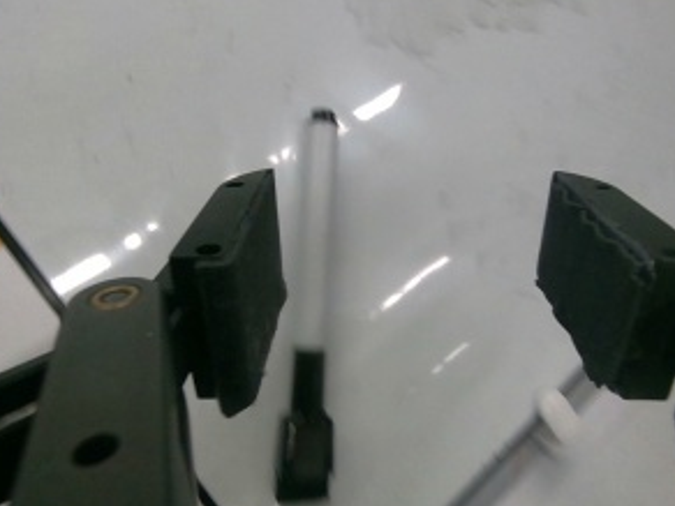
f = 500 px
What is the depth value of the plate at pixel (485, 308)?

plate not visible

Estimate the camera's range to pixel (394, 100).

7.1 in

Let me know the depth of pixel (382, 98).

7.1 in

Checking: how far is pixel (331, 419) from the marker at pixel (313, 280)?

1.8 in

